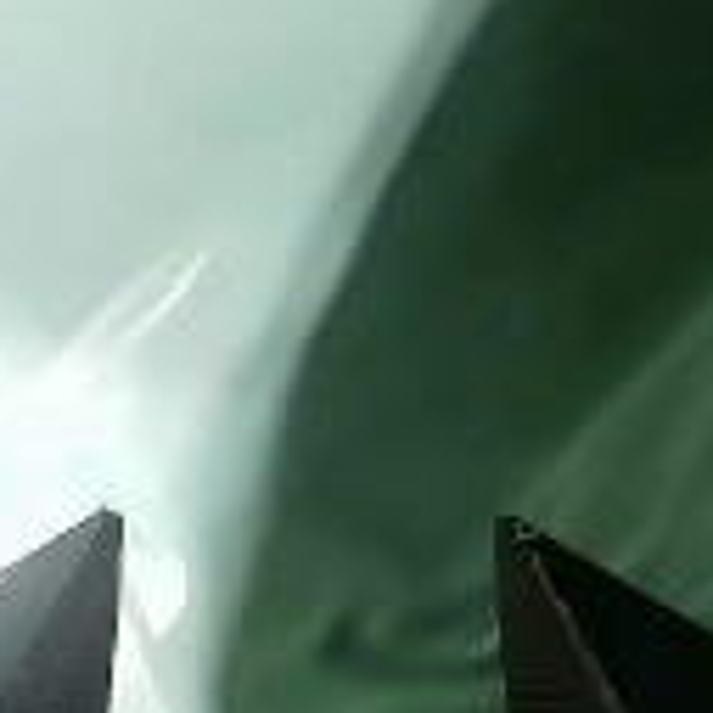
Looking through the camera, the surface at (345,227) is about 0.213 m away.
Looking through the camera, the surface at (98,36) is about 0.170 m away.
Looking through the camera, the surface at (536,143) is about 0.229 m away.
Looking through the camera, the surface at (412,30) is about 0.199 m away.
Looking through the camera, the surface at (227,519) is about 0.237 m away.
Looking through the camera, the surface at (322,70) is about 0.194 m away.
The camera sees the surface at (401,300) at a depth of 0.232 m.
